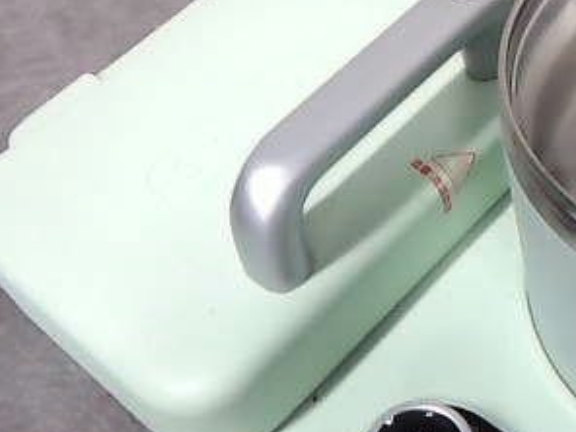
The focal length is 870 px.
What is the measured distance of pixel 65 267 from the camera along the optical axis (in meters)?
0.314

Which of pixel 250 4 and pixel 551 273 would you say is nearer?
pixel 551 273

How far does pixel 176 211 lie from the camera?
0.313 metres

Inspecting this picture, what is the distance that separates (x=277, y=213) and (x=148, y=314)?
60mm

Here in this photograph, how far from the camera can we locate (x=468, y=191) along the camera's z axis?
29.6 cm

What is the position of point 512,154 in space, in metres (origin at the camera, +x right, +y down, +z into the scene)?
(0.057, -0.016, 0.220)

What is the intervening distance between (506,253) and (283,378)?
0.091 metres

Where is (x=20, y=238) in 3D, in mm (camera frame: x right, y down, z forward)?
(-96, 9, 330)

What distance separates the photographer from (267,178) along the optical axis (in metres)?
0.259

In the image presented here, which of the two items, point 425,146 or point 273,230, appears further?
point 425,146

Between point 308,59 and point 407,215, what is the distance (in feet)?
0.302

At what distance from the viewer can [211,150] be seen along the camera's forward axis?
329 millimetres

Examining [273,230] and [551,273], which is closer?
[551,273]

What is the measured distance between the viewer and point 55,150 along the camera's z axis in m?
0.356

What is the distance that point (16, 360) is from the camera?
40.6 cm

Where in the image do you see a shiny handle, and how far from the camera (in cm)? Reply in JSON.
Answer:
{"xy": [359, 127], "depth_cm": 26.5}

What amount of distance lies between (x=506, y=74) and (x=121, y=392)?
0.532 feet

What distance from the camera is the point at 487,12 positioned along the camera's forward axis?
0.917ft
